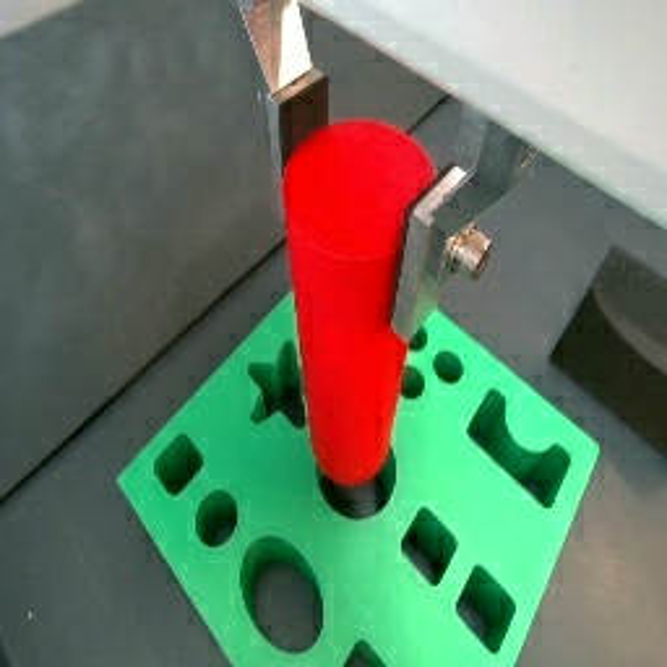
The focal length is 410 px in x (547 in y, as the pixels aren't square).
**Relative to the tall bright red cylinder at column 353, row 290, how far back does the surface at column 102, row 457 sit?
1) 20 cm
2) 10 cm
3) 3 cm
4) 5 cm**
1) 20 cm

**does the surface at column 491, row 141 sit closer to the lens than the surface at column 577, row 402 does
1) No
2) Yes**
2) Yes

**How far away from the viewer does the surface at column 61, row 100 sit?
1) 20 cm
2) 31 cm**
2) 31 cm

